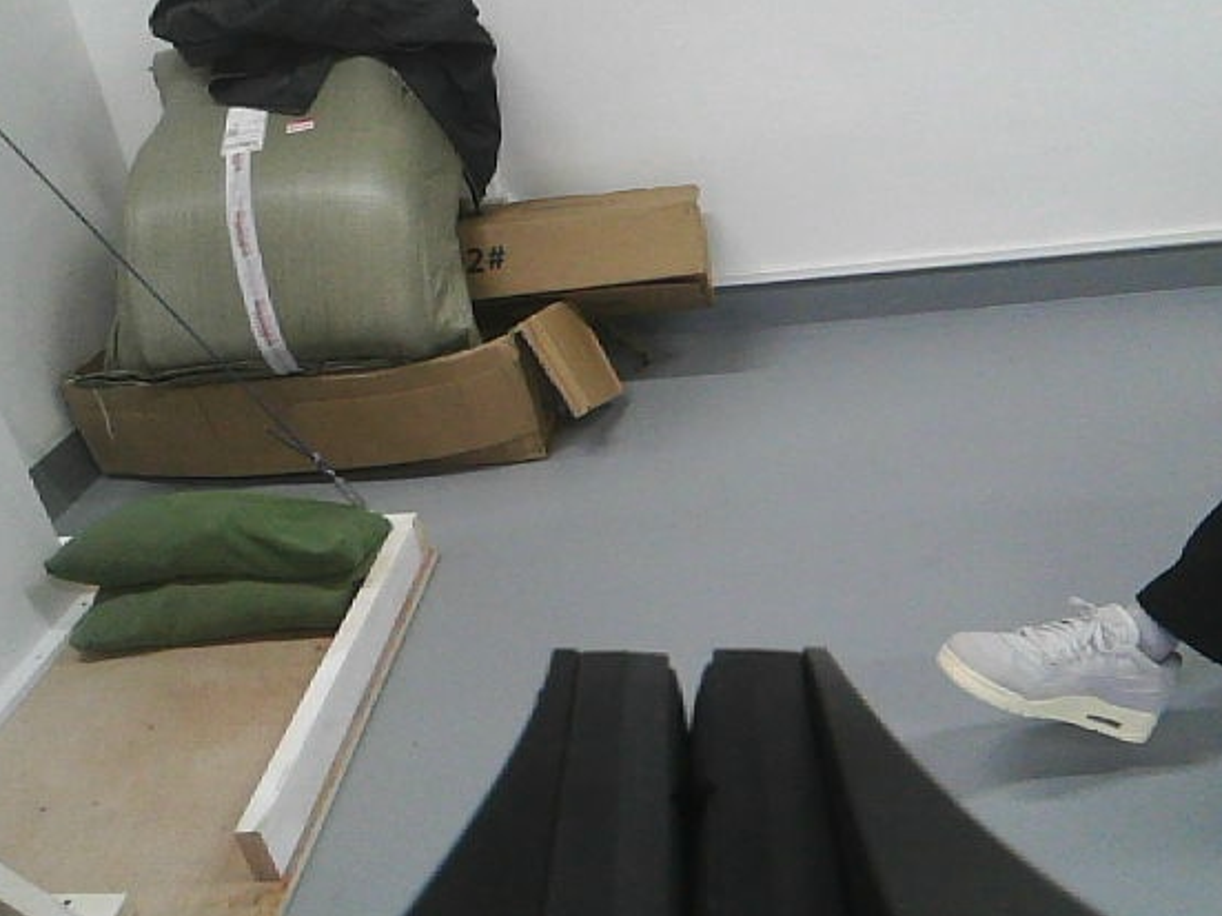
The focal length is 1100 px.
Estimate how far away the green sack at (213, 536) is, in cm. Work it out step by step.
Physical size ≈ 45.4 cm
Endpoints: (69, 542), (386, 531)
Apparent size = √((386 - 69)² + (542 - 531)²) = 317 px
Depth = focal length · physical size / apparent size = 1100 · 45.4 / 317 = 157.5 cm
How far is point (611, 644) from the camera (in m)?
1.51
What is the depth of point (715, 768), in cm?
10.8
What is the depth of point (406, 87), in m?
2.04
